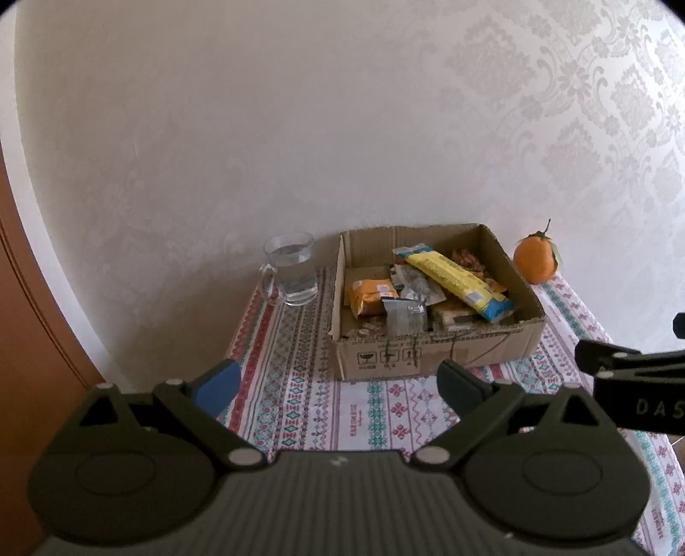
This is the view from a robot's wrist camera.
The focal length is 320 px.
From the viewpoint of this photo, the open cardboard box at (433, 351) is 13.0 inches away.
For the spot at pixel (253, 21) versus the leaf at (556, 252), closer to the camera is the spot at pixel (253, 21).
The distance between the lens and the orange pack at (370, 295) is 16.7 inches.
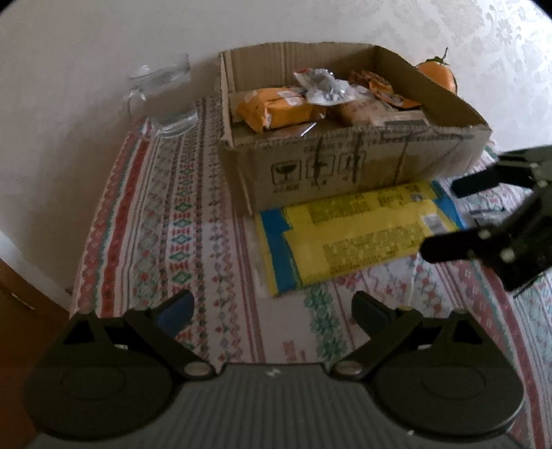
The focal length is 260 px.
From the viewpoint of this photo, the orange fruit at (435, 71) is 11.2 inches away.
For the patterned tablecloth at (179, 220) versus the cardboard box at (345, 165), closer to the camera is the cardboard box.
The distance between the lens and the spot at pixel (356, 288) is 6.5 inches.
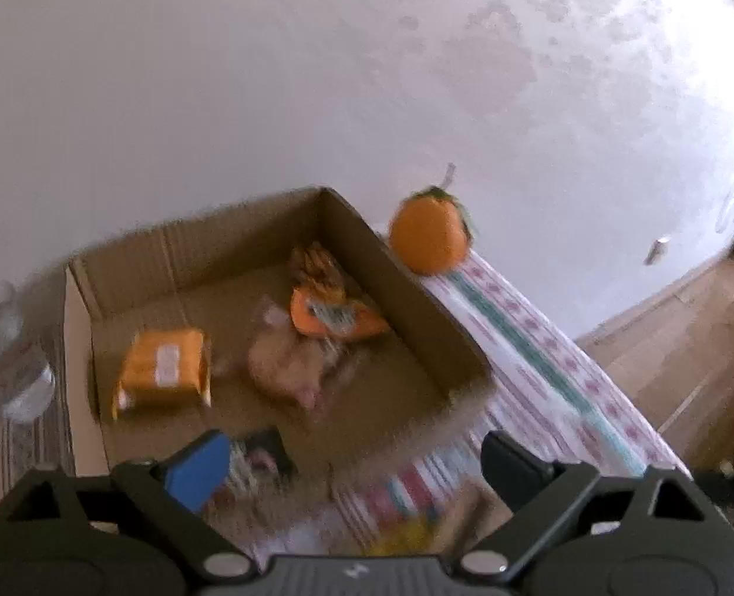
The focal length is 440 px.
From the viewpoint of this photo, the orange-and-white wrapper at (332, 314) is 13.4 inches away.
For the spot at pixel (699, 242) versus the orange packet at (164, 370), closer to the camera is the orange packet at (164, 370).
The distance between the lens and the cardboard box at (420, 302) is 12.5 inches.
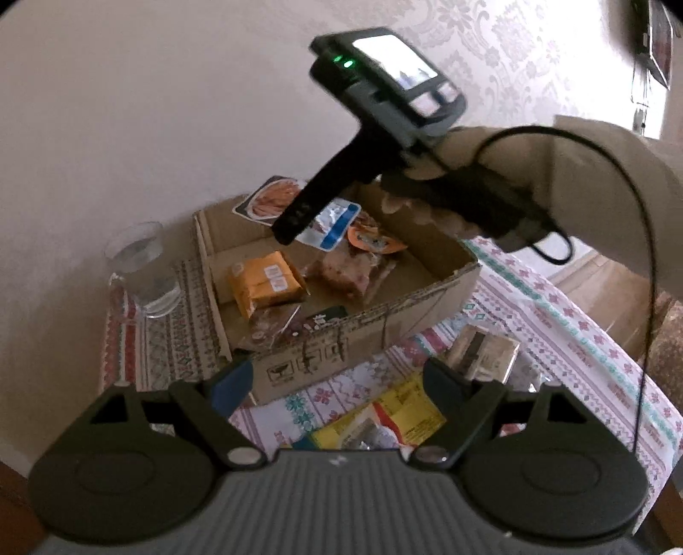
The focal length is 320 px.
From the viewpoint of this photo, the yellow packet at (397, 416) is 9.5 inches away.
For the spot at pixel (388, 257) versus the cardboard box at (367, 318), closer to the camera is the cardboard box at (367, 318).
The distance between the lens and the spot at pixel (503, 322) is 12.7 inches.
